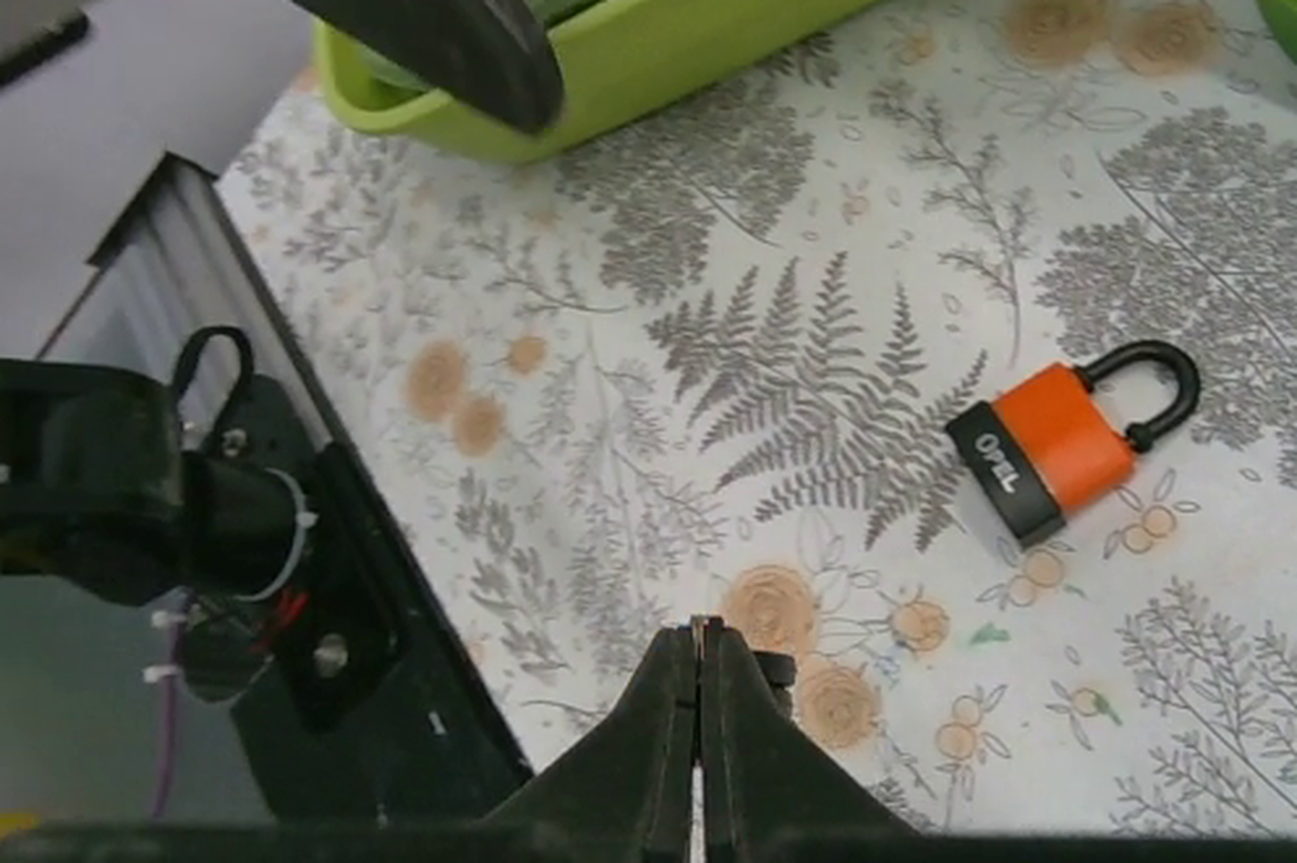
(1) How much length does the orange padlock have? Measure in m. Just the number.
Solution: 0.073
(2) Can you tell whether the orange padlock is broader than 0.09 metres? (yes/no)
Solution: No
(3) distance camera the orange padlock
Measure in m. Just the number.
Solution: 0.308
